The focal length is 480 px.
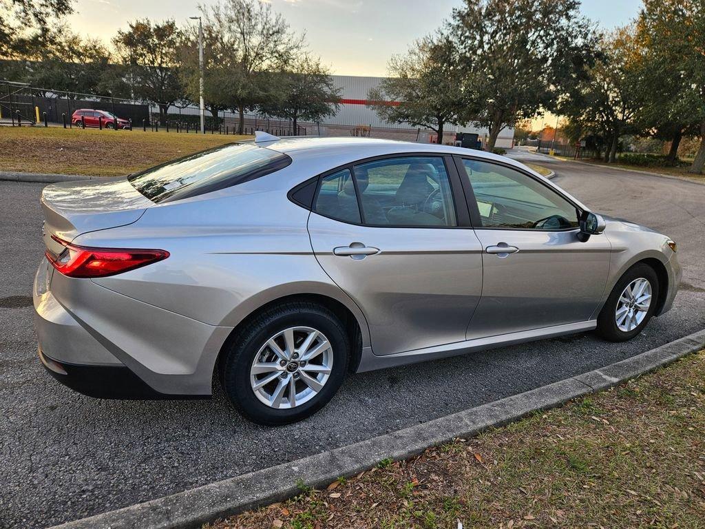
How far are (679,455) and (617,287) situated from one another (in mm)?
1669

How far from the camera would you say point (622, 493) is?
2252 millimetres

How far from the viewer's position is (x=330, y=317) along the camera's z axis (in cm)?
267

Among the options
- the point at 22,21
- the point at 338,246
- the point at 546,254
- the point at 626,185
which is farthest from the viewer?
the point at 626,185

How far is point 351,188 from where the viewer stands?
2.85 m

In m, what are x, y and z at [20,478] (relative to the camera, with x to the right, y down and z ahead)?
(-1.55, 1.00, 2.23)

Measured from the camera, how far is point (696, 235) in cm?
952

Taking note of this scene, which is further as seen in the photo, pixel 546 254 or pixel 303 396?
pixel 546 254

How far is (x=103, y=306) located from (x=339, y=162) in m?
1.49

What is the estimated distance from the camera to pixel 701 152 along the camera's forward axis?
1288 inches

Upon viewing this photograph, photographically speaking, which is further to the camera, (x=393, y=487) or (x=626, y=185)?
(x=626, y=185)

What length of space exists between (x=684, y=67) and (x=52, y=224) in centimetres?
3456

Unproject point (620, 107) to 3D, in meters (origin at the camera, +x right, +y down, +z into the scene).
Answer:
(22.36, -13.11, 39.78)

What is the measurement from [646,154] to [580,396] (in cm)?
5033

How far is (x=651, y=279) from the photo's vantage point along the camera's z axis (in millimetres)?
4156

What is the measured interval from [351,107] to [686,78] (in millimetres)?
37413

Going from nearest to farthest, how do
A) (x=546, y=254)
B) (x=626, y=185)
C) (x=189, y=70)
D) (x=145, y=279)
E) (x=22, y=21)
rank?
(x=145, y=279), (x=546, y=254), (x=22, y=21), (x=626, y=185), (x=189, y=70)

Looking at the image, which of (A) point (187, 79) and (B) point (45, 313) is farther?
(A) point (187, 79)

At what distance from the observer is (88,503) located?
2.12 meters

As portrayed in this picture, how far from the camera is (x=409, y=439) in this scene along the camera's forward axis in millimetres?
2520

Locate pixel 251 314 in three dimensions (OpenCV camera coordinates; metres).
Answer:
(-0.52, 0.26, 2.46)

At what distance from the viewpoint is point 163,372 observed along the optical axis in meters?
2.34

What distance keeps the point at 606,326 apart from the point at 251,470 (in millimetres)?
3173
